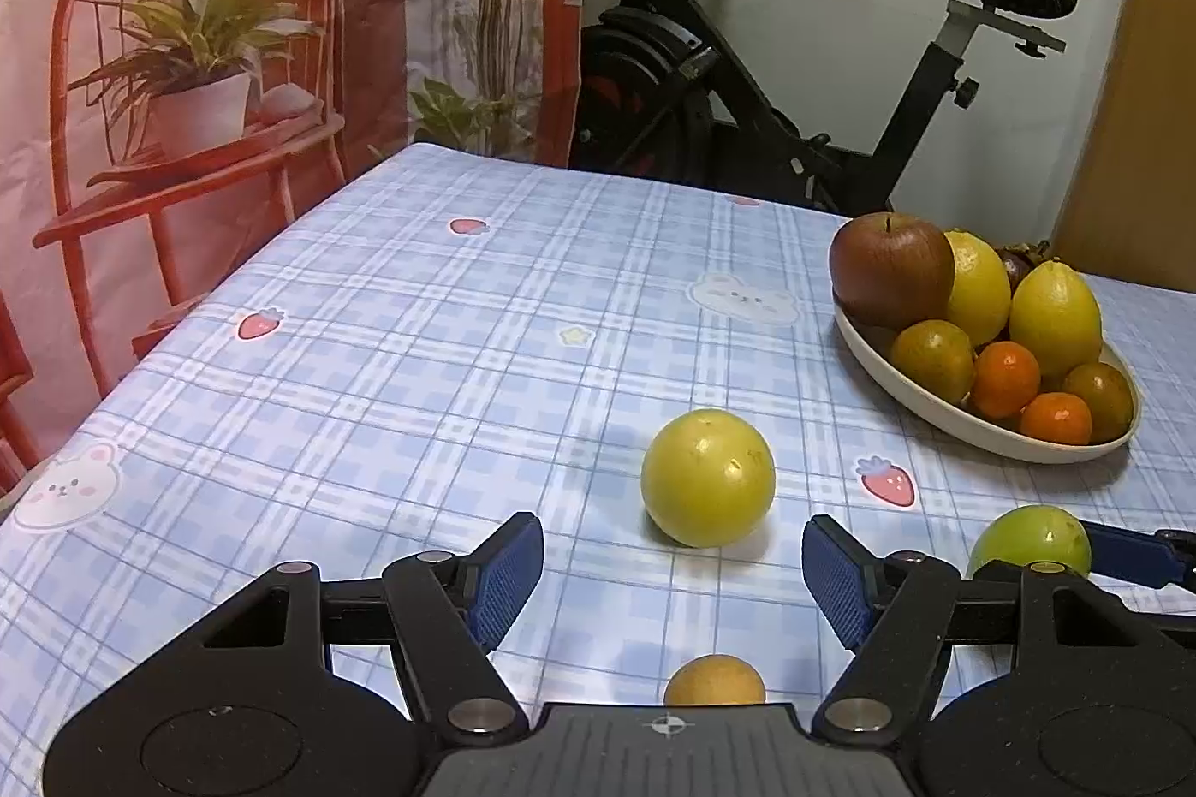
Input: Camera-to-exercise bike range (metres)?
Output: 0.934
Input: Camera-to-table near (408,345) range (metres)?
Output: 0.292
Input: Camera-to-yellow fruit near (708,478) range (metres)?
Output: 0.199
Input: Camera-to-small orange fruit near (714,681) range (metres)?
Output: 0.157
